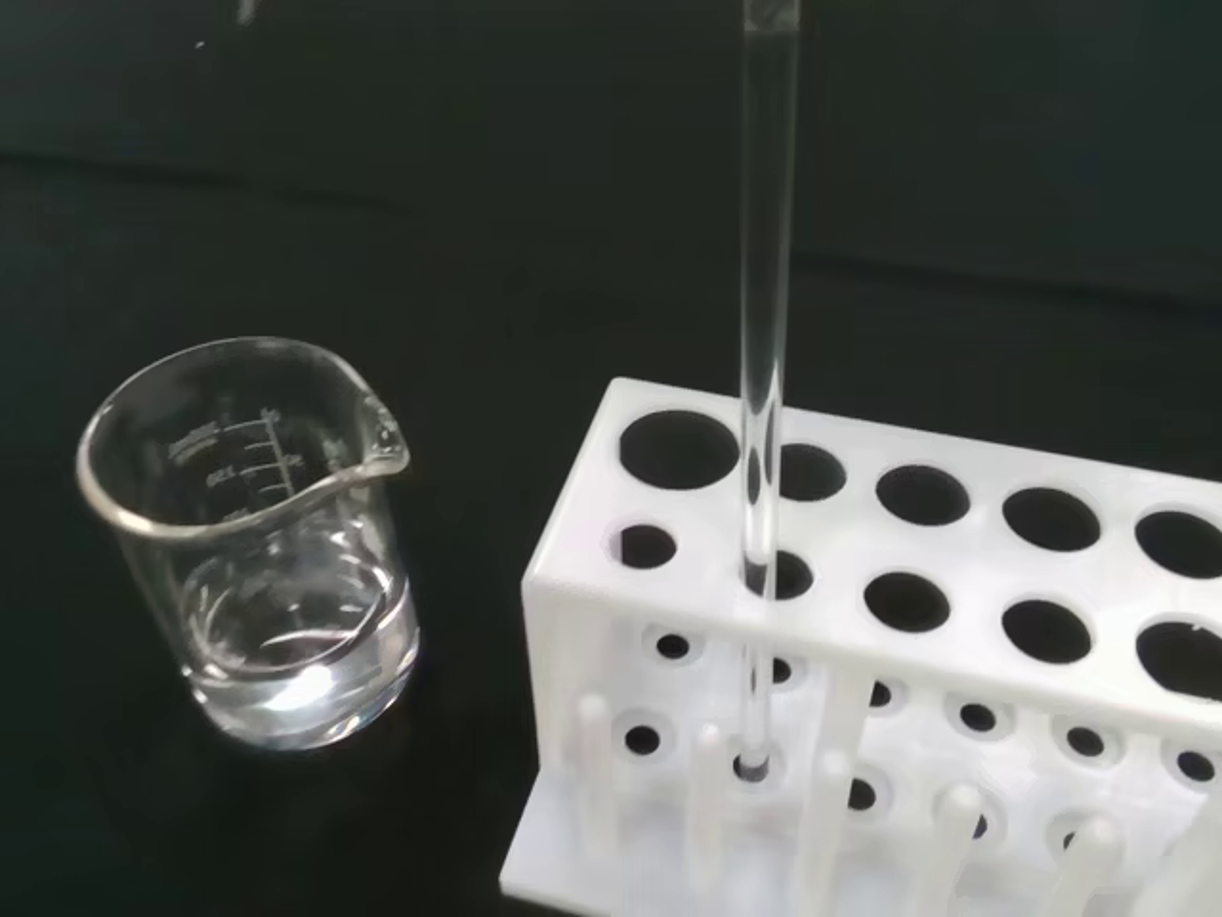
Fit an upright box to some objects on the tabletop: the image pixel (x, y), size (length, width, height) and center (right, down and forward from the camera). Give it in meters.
glass beaker: [237, 480]; [0.065, 0.065, 0.099]; [-0.090, 0.028, 0.313] m

